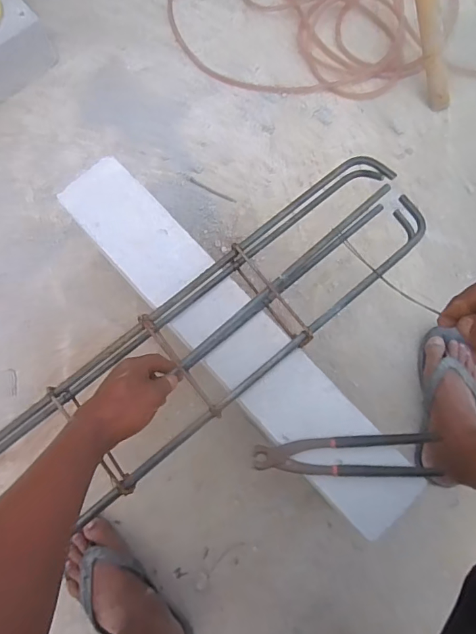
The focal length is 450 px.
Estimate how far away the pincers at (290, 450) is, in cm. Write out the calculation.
Endpoints: (255, 469), (430, 469)
Physical size: about 20.8 cm
Size in the image = 430 - 255 = 175 px
Distance from the camera = focal length * physical size / size in the image = 450 * 20.8 / 175 = 53.5 cm
